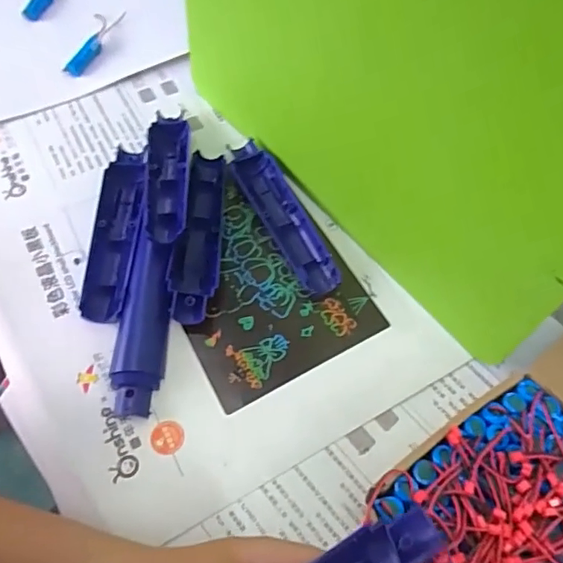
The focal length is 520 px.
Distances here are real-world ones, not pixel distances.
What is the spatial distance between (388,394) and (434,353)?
0.05 m

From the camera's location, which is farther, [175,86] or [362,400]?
[175,86]

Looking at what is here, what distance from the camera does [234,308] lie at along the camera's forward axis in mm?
416

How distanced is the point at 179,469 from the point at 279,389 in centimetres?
8.7

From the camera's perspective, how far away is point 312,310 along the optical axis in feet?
1.37

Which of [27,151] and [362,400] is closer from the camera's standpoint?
[362,400]

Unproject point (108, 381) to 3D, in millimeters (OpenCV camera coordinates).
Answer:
(-125, 73, 386)

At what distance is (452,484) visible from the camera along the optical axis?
11.90 inches

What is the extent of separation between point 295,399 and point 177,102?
31.6 cm

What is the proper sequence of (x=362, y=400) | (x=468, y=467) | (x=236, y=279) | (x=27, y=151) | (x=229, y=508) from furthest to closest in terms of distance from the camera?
(x=27, y=151) → (x=236, y=279) → (x=362, y=400) → (x=229, y=508) → (x=468, y=467)

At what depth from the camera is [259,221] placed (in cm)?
45.4

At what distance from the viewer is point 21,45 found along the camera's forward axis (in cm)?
61.8

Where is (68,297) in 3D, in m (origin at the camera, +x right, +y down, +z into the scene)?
(-0.167, 0.012, 0.416)

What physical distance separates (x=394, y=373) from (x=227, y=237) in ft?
0.58

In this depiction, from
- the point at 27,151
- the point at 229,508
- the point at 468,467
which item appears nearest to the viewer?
the point at 468,467

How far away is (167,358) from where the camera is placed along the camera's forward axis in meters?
0.39

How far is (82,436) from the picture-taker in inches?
14.56

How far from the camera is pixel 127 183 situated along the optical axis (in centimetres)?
46.4

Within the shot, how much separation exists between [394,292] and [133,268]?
8.16 inches

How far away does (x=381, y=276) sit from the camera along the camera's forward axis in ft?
1.42

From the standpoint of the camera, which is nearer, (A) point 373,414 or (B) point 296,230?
(A) point 373,414

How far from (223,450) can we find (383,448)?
11.3cm

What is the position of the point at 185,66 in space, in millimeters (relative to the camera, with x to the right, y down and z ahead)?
(-97, -217, 527)
